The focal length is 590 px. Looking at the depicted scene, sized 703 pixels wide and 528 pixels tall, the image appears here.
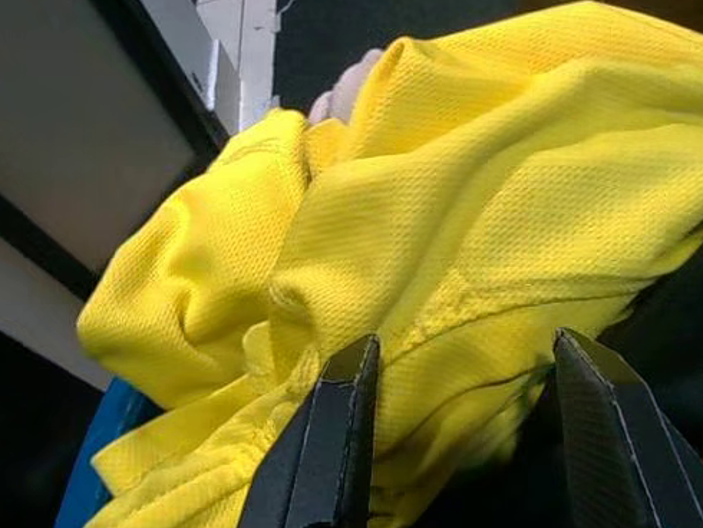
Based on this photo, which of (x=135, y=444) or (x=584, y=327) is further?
(x=135, y=444)

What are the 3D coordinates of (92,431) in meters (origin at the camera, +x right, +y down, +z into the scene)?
(-0.083, 0.054, 0.194)

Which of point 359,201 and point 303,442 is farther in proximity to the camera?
point 359,201

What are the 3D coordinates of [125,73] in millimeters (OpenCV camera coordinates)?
(-314, -265, 848)

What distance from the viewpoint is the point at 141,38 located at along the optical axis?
33.48 inches

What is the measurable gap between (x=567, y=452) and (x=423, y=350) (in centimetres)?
3.3

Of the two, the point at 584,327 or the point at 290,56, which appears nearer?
the point at 584,327

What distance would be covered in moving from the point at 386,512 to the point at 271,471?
7.4 cm

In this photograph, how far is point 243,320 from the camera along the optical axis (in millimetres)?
155

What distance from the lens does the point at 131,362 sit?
161 mm

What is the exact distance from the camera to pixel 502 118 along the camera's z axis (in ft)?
0.393

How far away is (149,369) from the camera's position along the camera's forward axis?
16.2 centimetres

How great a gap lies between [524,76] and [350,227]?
0.198ft

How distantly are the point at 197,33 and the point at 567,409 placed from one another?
3.391 ft

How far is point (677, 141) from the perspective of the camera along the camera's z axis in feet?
0.406

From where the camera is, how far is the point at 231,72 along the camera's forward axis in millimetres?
1080

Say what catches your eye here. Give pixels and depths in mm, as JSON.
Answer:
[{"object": "yellow shirt", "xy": [507, 210], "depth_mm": 118}]

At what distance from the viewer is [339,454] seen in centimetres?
7.7
